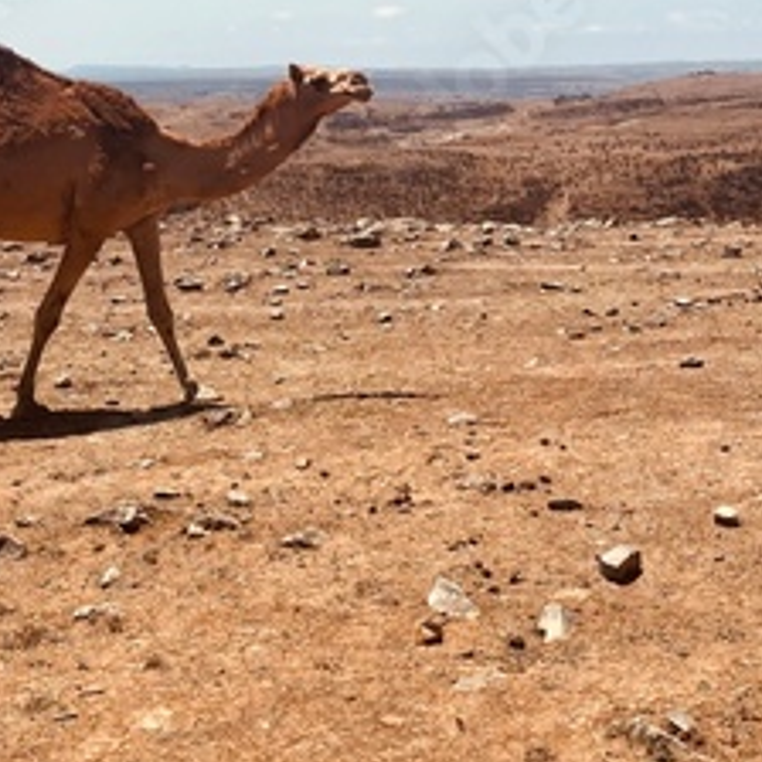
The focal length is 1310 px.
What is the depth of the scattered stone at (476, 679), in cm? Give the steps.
Opposite edges: (453, 690), (506, 674)
Real span ≈ 27.2 cm
Span in pixels = √((506 − 453)² + (690 − 674)²) = 55 px
Distance from the camera = focal length × real span / span in pixels = 1310 × 27.2 / 55 = 647.9 cm
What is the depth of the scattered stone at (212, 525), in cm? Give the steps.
Opposite edges: (184, 531), (239, 522)
Real span ≈ 36.3 cm
Span in pixels = √((239 − 184)² + (531 − 522)²) = 56 px
Distance from the camera = focal length × real span / span in pixels = 1310 × 36.3 / 56 = 849.2 cm
